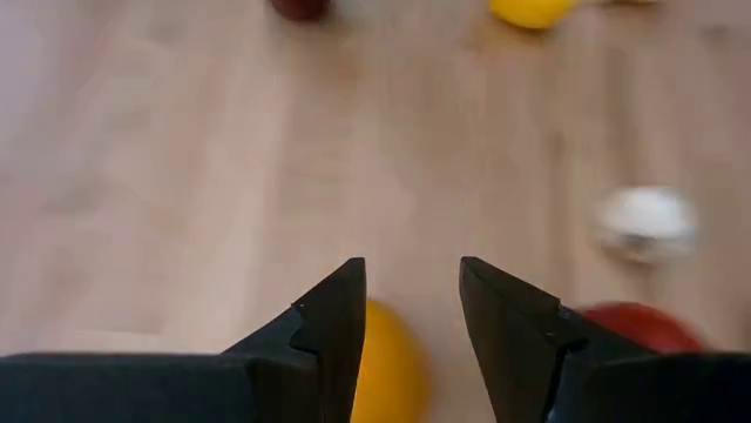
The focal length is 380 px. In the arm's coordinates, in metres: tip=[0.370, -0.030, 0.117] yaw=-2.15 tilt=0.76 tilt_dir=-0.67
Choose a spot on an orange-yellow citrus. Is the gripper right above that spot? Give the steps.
Orange-yellow citrus: pixel (387, 367)
Spot straight below the gripper: (387, 321)
Offset right in the picture ≈ -0.001 m
Offset up in the picture ≈ -0.021 m
Picture right, in the arm's axes = (cos(yaw), sin(yaw)) = (cos(-2.15), sin(-2.15)) = (-0.547, -0.837)
Picture up, in the arm's axes = (-sin(yaw), cos(yaw)) = (0.837, -0.547)
Move = offset right · picture right + offset up · picture up = -0.001 · (-0.547, -0.837) + (-0.021) · (0.837, -0.547) = (-0.017, 0.012) m
New position = tip + move = (0.370, -0.030) + (-0.017, 0.012) = (0.353, -0.018) m
Distance to move = √((-0.017)² + 0.012²) = 0.021 m
Lined up (within 0.02 m)? 0.021 ≥ 0.02, so no
